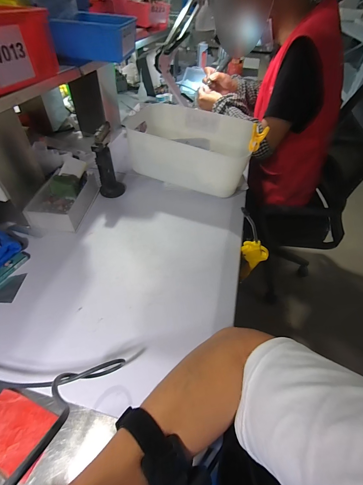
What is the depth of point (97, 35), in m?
0.51
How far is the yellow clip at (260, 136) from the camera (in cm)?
51.3
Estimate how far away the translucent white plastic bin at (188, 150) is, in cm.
61.7
